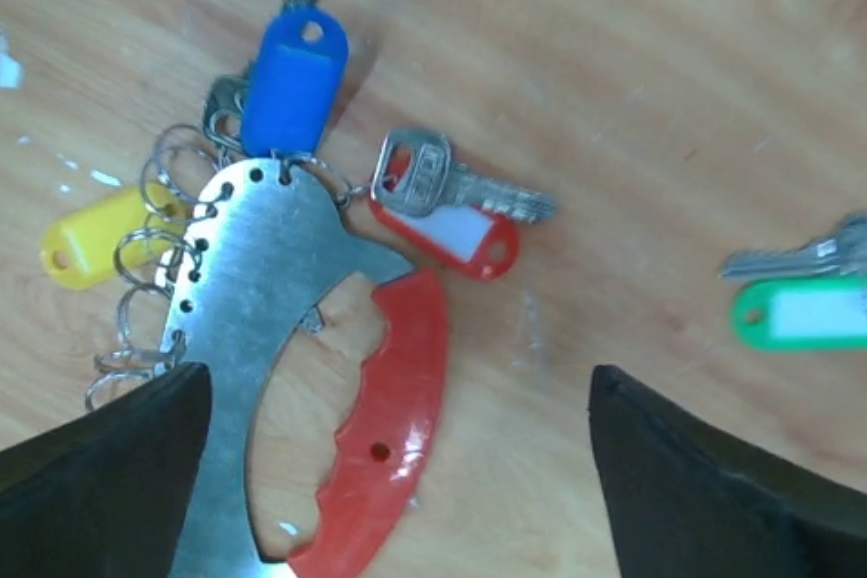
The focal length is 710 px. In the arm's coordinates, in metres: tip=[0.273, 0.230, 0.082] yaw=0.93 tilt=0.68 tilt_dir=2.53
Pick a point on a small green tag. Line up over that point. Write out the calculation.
Small green tag: at (815, 313)
Spot straight below the gripper: (411, 313)
Error right in the image ≈ 0.121 m
Error up in the image ≈ 0.000 m
Image right, in the arm's axes = (cos(yaw), sin(yaw)) = (cos(0.93), sin(0.93)) = (0.598, 0.802)
Image up, in the arm's axes = (-sin(yaw), cos(yaw)) = (-0.802, 0.598)
Move = error right × image right + error up × image up = 0.121 × (0.598, 0.802) + 0.000 × (-0.802, 0.598) = (0.072, 0.097) m
Goal = tip + move = (0.273, 0.230) + (0.072, 0.097) = (0.345, 0.327) m
Distance to move = √(0.072² + 0.097²) = 0.121 m
Lined up before the move (within 0.02 m)? 0.121 ≥ 0.02, so no
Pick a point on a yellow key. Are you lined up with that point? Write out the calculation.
Yellow key: at (79, 244)
Spot straight below the gripper: (411, 313)
Error right in the image ≈ -0.101 m
Error up in the image ≈ 0.020 m
Image right, in the arm's axes = (cos(yaw), sin(yaw)) = (cos(0.93), sin(0.93)) = (0.598, 0.802)
Image up, in the arm's axes = (-sin(yaw), cos(yaw)) = (-0.802, 0.598)
Move = error right × image right + error up × image up = -0.101 × (0.598, 0.802) + 0.020 × (-0.802, 0.598) = (-0.076, -0.069) m
Goal = tip + move = (0.273, 0.230) + (-0.076, -0.069) = (0.197, 0.161) m
Distance to move = √((-0.076)² + (-0.069)²) = 0.103 m
Lined up (within 0.02 m)? 0.103 ≥ 0.02, so no
